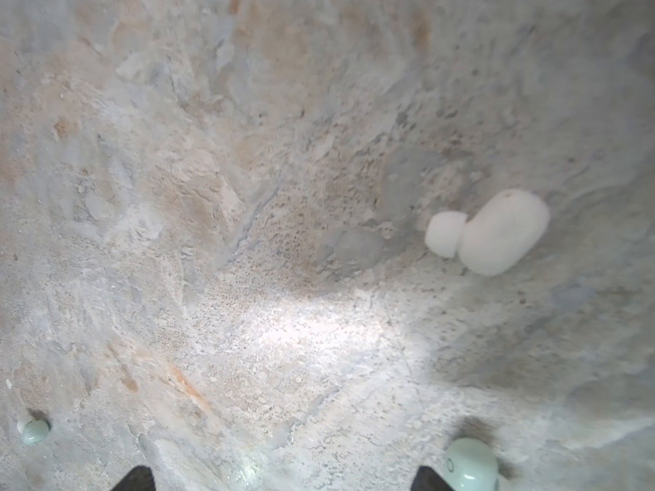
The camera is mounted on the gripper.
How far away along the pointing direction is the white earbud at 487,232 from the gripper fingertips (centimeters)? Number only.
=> 2.1
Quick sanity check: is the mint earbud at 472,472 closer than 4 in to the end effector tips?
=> Yes
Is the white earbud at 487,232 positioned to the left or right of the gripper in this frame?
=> right
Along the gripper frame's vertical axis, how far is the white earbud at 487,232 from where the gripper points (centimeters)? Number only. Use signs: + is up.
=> 6.2
